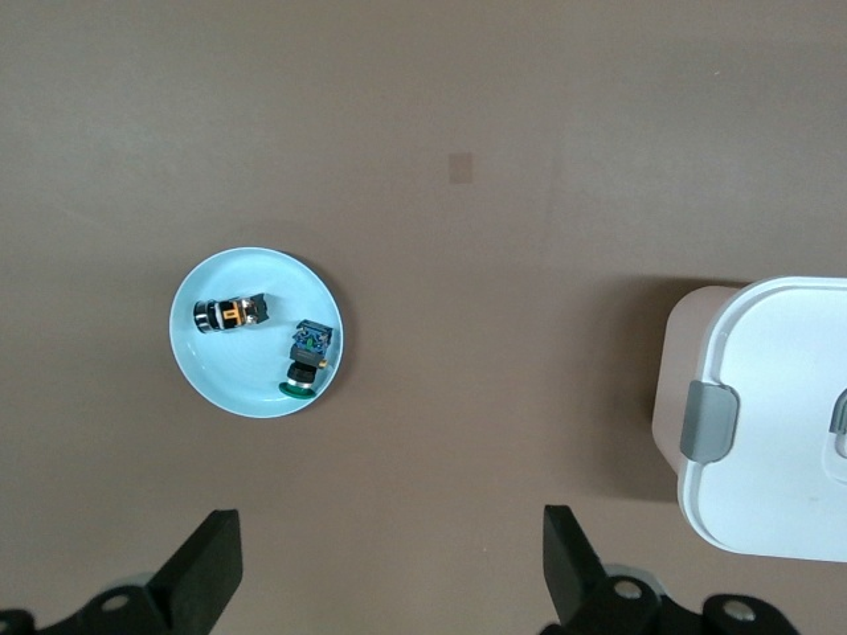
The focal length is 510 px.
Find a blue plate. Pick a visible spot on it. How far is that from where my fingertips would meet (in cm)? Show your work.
Where the fingertips would meet: pixel (395, 517), depth: about 16.4 cm
Blue plate: pixel (236, 367), depth: about 56.9 cm
Forward = object depth - fingertip depth = 56.9 - 16.4 = 40.5 cm
Right of the fingertips: about -20.2 cm
Down from the fingertips: about -1.3 cm
Distance = sqrt(forward^2 + right^2 + down^2) = sqrt(40.5^2 + (-20.2)^2 + (-1.3)^2) = 45.3 cm
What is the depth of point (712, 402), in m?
0.397
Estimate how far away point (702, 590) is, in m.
0.607
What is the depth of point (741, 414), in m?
0.400
